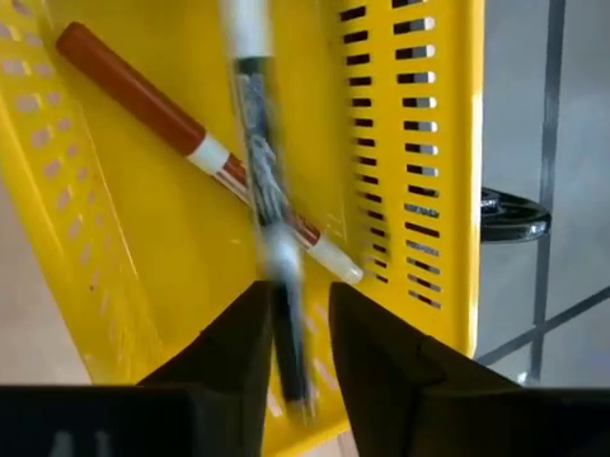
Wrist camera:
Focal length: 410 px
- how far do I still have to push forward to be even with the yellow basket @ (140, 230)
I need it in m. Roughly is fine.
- about 0.03 metres
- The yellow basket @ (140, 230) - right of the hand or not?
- no
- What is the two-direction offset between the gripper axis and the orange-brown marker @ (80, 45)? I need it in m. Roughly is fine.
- 0.06 metres to the left / 0.07 metres up
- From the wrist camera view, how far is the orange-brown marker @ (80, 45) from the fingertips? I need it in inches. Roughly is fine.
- about 4 inches
